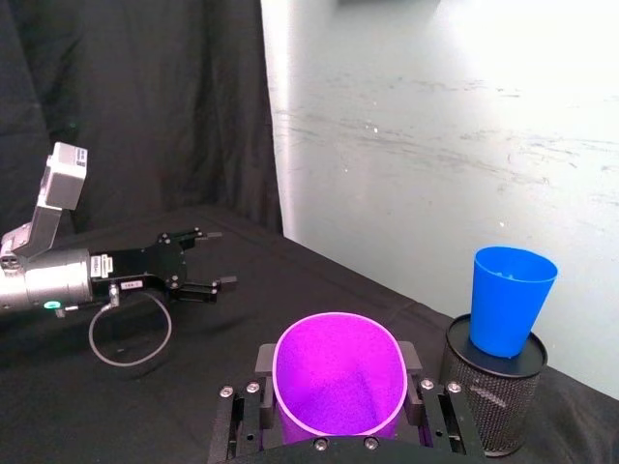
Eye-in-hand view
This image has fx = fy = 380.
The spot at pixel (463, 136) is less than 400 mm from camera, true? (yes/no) no
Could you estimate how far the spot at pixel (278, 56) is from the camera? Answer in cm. Somewhere near 101.1 cm.
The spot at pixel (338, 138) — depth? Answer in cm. I'd estimate 97.8 cm.
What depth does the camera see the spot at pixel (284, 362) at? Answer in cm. 15.7 cm, roughly.
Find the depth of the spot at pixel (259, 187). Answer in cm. About 109.3 cm.
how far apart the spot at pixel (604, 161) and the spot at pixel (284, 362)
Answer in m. Roughly 0.661 m in a straight line.
